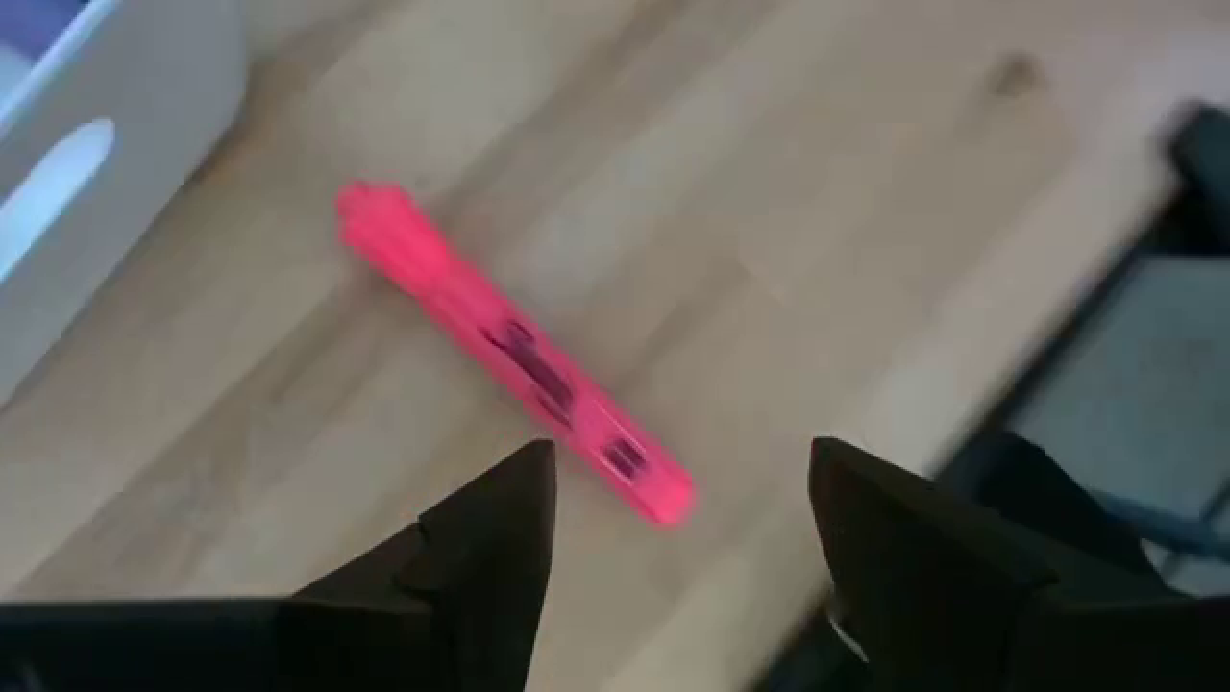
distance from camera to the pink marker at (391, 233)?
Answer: 14.9cm or so.
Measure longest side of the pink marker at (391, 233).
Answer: It comes to about 12.5cm.
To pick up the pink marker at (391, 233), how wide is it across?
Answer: Somewhere near 1.6cm.
